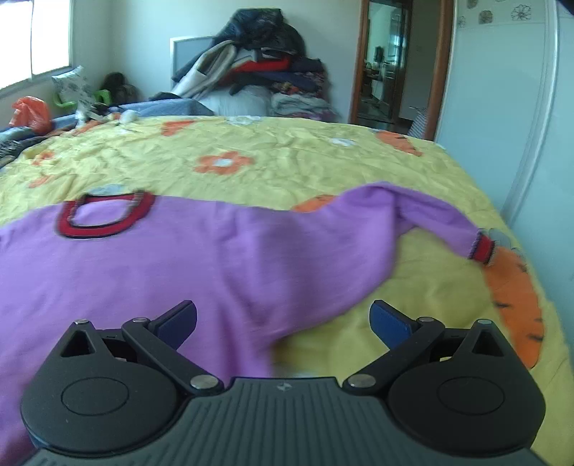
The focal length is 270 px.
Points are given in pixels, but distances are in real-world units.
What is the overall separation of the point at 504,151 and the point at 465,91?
1.452ft

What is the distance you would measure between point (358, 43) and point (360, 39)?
3.4 cm

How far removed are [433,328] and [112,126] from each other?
3.103ft

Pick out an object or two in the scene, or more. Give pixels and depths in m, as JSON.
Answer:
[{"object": "purple sweater", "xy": [150, 258], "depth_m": 0.235}, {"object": "bed", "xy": [287, 168], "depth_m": 0.412}]

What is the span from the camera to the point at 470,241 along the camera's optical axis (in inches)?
10.11

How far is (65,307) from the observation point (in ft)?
0.583

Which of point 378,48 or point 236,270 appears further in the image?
point 378,48

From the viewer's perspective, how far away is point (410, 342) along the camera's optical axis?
73mm

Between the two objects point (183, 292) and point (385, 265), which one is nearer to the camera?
point (183, 292)

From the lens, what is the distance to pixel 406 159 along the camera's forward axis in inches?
19.04

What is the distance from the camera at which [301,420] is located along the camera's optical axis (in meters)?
0.045

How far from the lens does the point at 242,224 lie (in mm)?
278

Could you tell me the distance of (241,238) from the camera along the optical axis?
10.20 inches

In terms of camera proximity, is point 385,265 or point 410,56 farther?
point 410,56

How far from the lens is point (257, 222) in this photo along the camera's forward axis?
0.921 ft

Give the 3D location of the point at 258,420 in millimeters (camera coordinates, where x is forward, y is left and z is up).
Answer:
(45, 5, -36)

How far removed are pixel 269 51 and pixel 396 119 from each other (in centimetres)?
261.8

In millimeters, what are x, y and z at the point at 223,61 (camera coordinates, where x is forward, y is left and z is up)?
(1561, 444, 1279)
